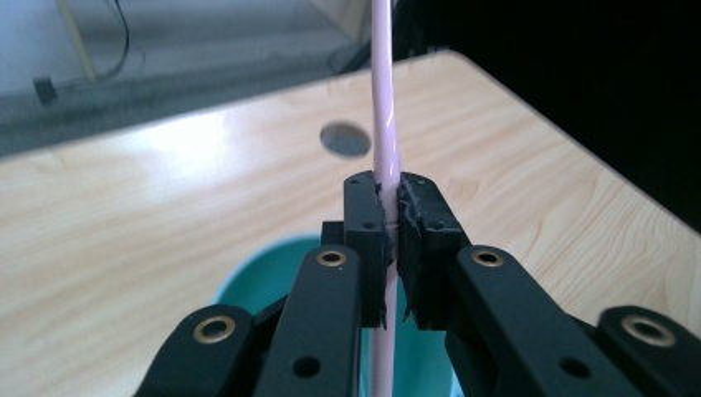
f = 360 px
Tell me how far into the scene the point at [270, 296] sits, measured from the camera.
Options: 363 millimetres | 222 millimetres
222 millimetres
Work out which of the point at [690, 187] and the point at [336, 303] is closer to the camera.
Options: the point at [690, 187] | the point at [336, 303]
the point at [336, 303]
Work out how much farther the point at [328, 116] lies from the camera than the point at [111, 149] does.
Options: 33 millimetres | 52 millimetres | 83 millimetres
83 millimetres
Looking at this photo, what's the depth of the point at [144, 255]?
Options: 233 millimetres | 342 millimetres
233 millimetres
